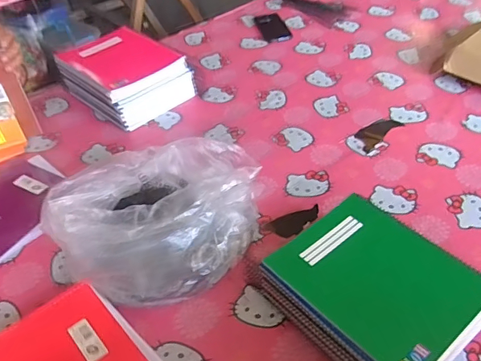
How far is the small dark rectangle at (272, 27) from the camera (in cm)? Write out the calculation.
Edges: (253, 18), (292, 36)
True span ≈ 12.3 cm
Apparent span = √((292 − 253)² + (36 − 18)²) = 43 px
Focal length ≈ 460 px
Distance from the camera = focal length × true span ÷ apparent span = 460 × 12.3 ÷ 43 = 131.6 cm
